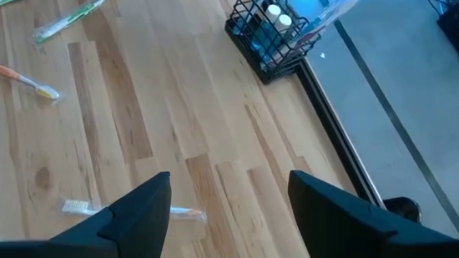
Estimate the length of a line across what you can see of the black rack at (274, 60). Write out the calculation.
True span ≈ 11.8 cm
Edges: (239, 50), (292, 9)
Span in pixels = √((292 - 239)² + (50 - 9)²) = 67 px
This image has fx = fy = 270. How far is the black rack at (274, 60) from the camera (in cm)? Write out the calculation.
Distance = focal length · true span / span in pixels = 270 · 11.8 / 67 = 47.6 cm
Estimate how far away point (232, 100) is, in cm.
49.0
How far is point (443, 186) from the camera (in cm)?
162.6
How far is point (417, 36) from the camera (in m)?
2.176
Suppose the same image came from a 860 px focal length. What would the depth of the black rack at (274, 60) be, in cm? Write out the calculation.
Distance = focal length · true span / span in pixels = 860 · 11.8 / 67 = 151.5 cm
